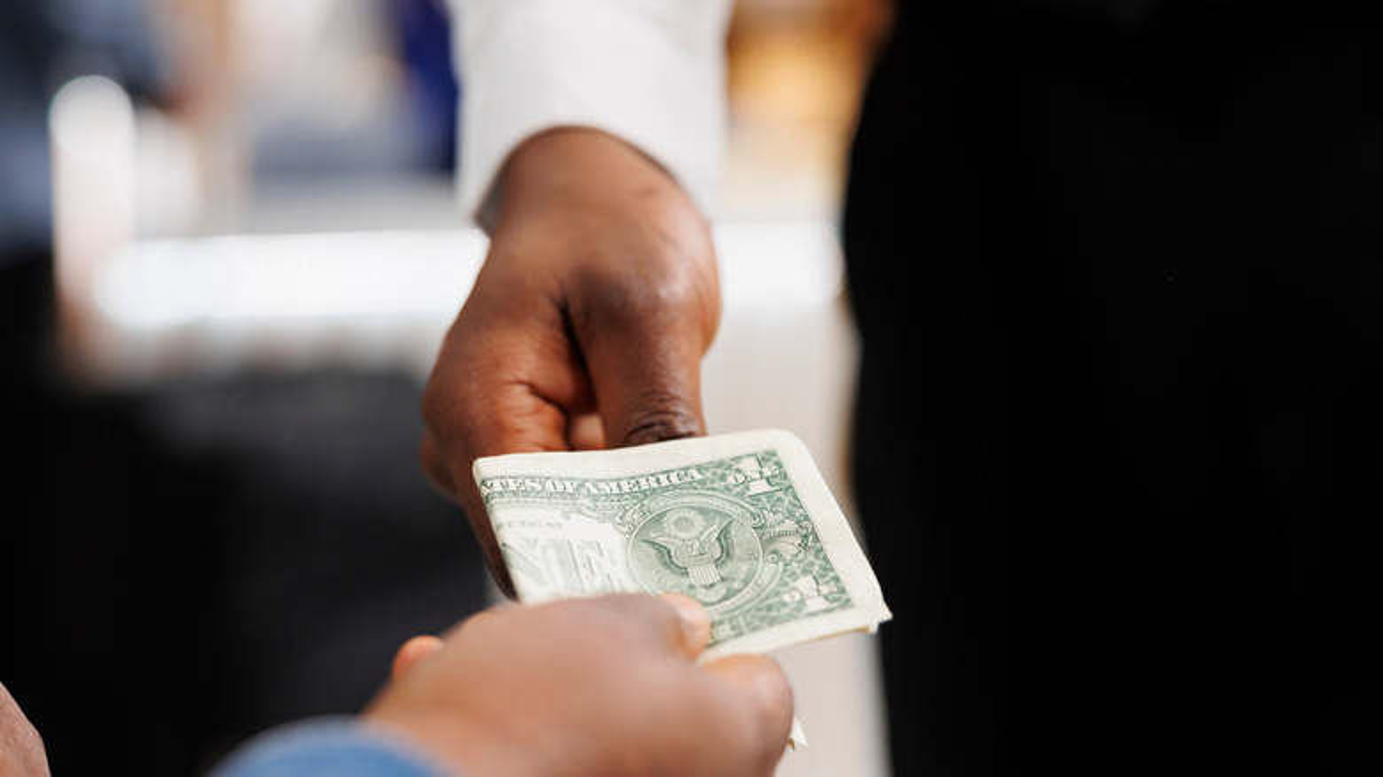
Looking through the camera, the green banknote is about 16 inches away.
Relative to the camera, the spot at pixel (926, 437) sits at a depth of 20 inches.
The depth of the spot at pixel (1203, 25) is 17 inches.
